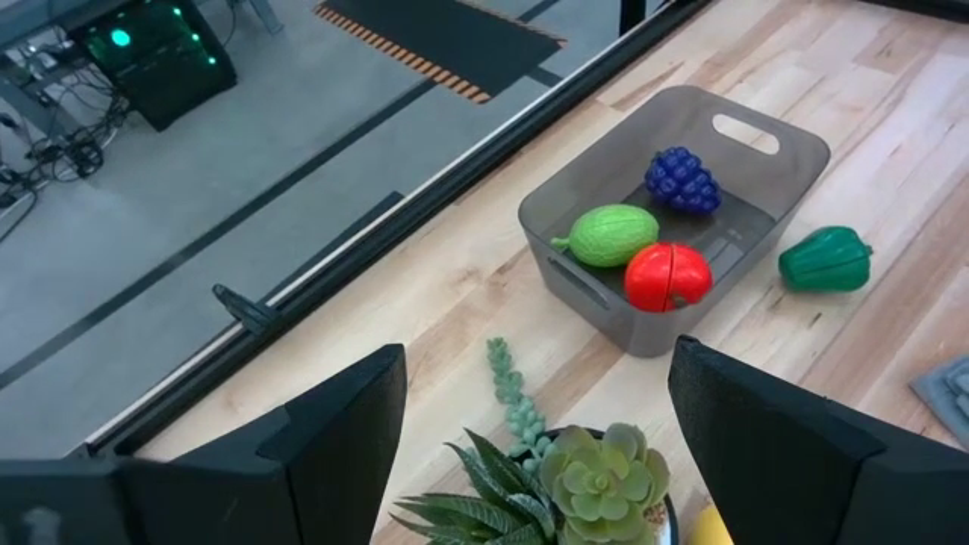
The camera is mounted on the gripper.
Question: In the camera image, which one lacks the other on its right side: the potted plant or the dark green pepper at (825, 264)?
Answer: the dark green pepper

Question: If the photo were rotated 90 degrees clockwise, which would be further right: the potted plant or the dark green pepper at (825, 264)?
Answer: the dark green pepper

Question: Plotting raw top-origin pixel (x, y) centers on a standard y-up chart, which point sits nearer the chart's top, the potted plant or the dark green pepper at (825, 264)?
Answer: the potted plant

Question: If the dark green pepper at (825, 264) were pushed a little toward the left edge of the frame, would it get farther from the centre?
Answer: no

